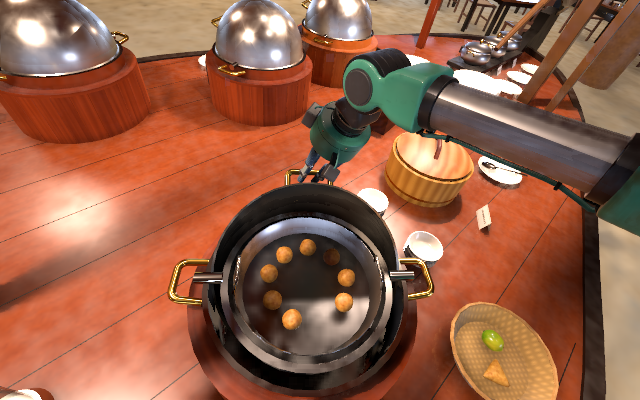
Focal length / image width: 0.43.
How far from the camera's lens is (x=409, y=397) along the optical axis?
72.1 cm

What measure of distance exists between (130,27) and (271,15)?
406.1 cm

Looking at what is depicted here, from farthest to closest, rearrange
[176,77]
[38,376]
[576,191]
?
[176,77] > [576,191] > [38,376]

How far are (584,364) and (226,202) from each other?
1206 mm

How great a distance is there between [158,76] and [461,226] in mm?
1699

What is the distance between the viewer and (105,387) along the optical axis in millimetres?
661

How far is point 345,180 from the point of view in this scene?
1.219 meters

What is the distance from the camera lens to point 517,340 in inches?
32.84

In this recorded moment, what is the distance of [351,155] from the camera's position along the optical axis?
52.8cm

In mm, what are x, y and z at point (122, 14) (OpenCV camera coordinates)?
(-2919, -2742, 4293)

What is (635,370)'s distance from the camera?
1.699m

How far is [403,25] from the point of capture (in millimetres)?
5617

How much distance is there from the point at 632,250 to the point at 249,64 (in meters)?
3.189

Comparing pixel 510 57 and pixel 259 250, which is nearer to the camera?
pixel 259 250

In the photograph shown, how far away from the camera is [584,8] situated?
1424mm

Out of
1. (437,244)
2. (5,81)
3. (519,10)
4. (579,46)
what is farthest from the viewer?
(519,10)

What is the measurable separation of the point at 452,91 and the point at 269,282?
504 millimetres

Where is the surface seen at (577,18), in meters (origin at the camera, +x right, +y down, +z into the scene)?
(1.291, -0.910, 1.456)

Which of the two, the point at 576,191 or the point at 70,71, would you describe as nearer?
the point at 70,71

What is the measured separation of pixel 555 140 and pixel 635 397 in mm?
2309

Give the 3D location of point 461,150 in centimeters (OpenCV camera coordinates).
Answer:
(57.4, -20.1, 117.8)

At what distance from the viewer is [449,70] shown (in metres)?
0.368
